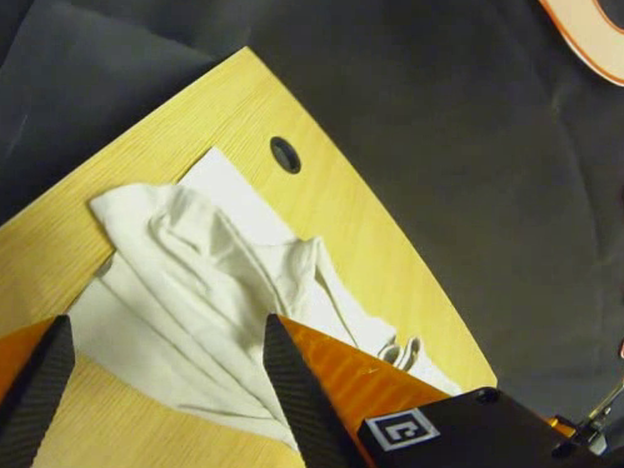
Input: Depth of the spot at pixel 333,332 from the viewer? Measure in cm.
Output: 44.0 centimeters
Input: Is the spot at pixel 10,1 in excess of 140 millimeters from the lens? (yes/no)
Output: yes
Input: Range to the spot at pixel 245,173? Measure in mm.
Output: 423 millimeters
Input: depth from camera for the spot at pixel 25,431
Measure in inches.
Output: 3.0 inches
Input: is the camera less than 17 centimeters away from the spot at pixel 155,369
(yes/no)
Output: no
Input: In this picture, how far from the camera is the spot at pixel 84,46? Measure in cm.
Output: 39.9 centimeters
